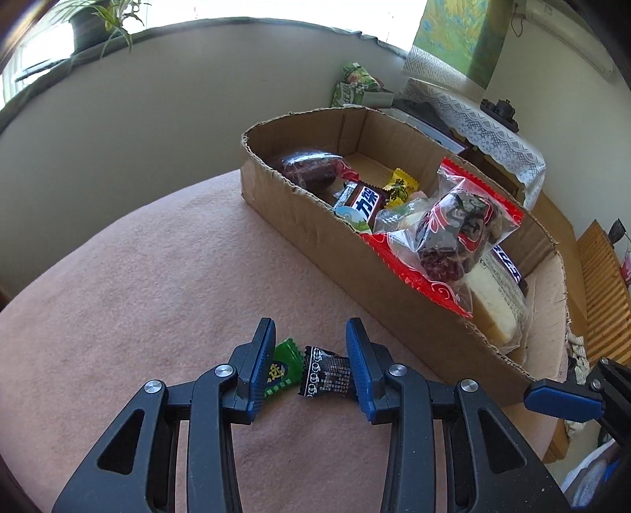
Point to a green candy, then give the depth in cm. Answer in JSON.
Answer: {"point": [282, 369], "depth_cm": 11.9}
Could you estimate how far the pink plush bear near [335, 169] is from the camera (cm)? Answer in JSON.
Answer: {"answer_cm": null}
Checking: how far is the cardboard box near [316, 233] from my camera right now (cm)? Answer in JSON.
Answer: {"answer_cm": 13.2}
Do you have the pink cloth in sight? Answer in JSON.
Answer: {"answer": true}
Find a black candy. Give the pixel, then the depth in cm. Answer in JSON.
Answer: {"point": [327, 375], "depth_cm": 11.7}
is the point at [183, 318] closer than 6 cm to the camera
Answer in JSON.
Answer: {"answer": false}
Which is closest to the camera between the point at [251, 397] and the point at [479, 130]? Answer in JSON.
Answer: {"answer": "point at [251, 397]"}
